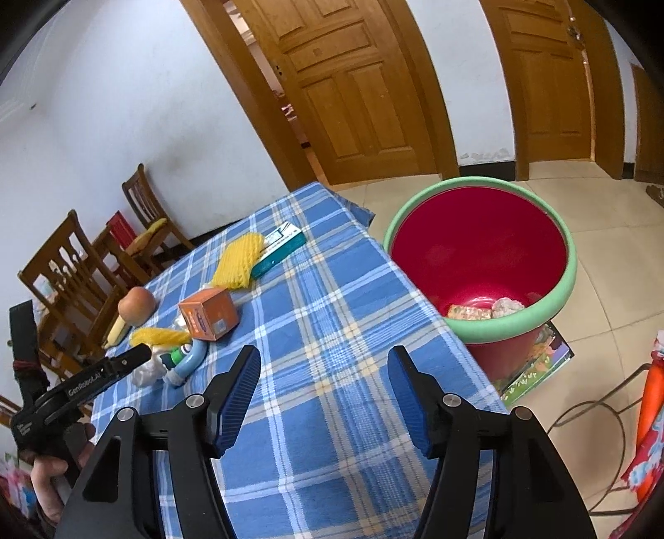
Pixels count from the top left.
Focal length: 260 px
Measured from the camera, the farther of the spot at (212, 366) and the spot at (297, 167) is the spot at (297, 167).
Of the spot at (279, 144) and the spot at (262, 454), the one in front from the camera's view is the spot at (262, 454).
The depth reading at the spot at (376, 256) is 26 cm.
